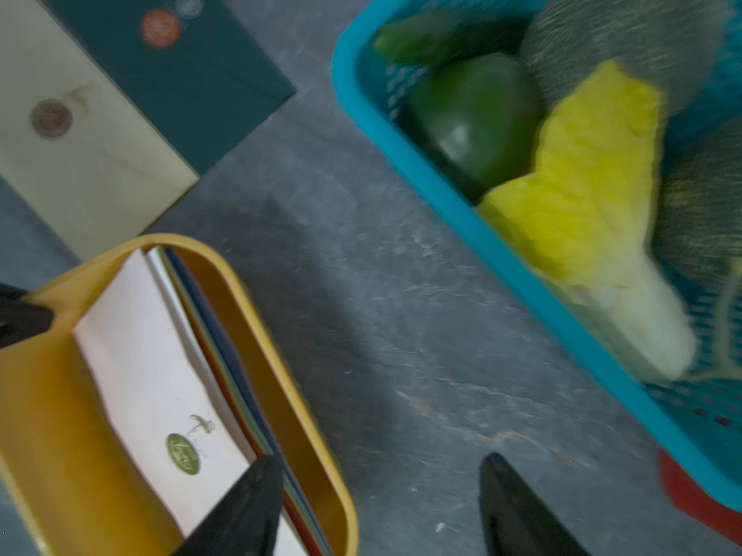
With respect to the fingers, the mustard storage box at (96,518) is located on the left.
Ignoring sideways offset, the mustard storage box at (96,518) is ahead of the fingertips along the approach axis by 6 cm.
